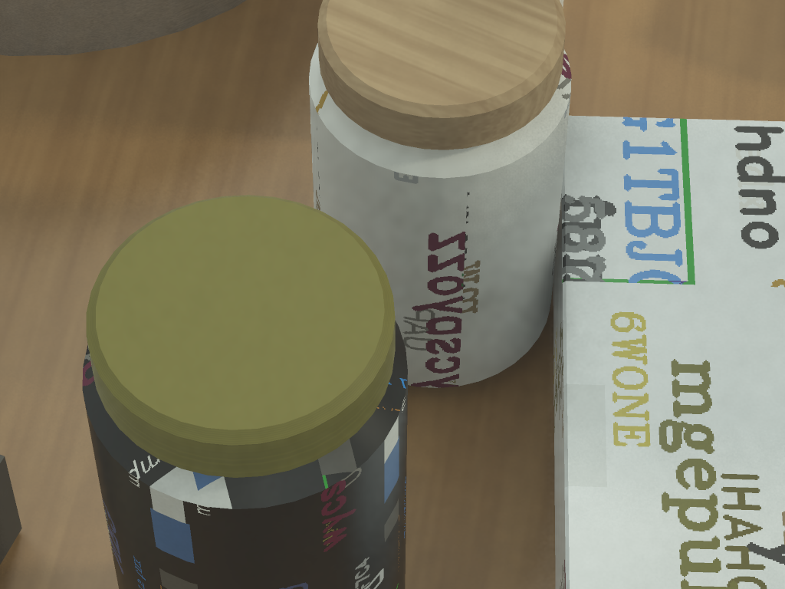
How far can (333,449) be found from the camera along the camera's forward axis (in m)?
0.440

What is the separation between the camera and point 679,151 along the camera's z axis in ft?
2.007

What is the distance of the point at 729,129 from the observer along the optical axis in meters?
0.616

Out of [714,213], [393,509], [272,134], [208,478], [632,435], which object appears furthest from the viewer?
[272,134]

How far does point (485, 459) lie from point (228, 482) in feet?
0.561

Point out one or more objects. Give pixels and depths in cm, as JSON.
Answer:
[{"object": "jar", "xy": [248, 402], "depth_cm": 43.1}]

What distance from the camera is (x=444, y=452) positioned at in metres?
0.604

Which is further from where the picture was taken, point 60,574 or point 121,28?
point 121,28

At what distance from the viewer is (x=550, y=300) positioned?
620 millimetres

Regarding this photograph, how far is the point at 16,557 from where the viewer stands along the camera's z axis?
1.920ft

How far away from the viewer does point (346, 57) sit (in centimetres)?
53.5

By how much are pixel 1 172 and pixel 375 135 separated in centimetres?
15.7

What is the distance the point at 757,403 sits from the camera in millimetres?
565

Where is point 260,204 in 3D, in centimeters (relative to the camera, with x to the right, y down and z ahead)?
(-2.6, -1.7, 45.9)

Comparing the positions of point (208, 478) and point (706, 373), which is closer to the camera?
point (208, 478)

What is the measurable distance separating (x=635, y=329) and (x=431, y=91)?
3.49 inches

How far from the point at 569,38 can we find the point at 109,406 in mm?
284

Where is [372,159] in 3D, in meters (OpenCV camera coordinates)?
(-0.004, -0.031, 0.542)
